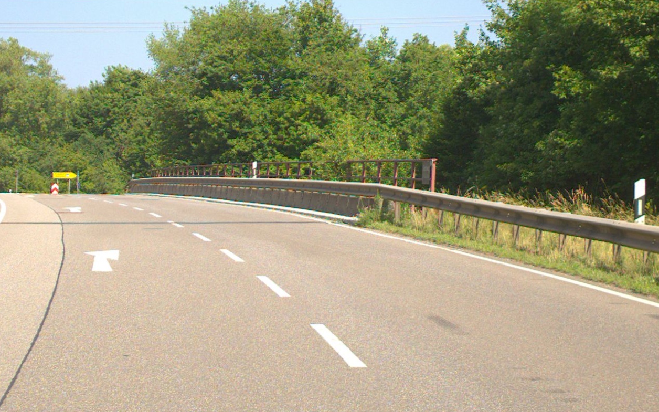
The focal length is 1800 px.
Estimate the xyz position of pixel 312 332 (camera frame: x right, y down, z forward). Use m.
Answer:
(-0.14, 1.02, 14.64)

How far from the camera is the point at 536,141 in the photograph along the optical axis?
3857 cm

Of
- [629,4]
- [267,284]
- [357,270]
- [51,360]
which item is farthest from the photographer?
[629,4]

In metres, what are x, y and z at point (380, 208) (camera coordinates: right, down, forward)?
(1.05, 0.05, 36.84)

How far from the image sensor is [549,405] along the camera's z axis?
1081 cm

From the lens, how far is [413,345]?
1384cm

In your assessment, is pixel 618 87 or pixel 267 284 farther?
pixel 618 87

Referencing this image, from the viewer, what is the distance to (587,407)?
1059 cm

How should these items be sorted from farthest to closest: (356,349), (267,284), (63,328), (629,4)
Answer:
(629,4), (267,284), (63,328), (356,349)

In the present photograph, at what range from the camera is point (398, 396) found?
11.0m

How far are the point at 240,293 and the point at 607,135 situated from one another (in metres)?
19.5

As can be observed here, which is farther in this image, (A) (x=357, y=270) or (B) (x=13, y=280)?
(A) (x=357, y=270)

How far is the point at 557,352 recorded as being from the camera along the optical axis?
13413mm

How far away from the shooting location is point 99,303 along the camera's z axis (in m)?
17.1

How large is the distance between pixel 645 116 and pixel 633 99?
20.9 inches

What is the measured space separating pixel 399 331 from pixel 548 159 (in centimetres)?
2390

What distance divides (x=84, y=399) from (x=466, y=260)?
1414cm

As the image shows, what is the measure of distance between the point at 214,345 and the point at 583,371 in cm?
289

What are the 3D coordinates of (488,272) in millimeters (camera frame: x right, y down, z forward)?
(1951, 804, 22081)

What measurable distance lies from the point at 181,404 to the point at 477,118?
113 ft

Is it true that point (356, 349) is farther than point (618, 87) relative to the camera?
No

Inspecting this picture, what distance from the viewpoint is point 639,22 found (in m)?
34.3

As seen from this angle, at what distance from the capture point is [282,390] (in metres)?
11.2
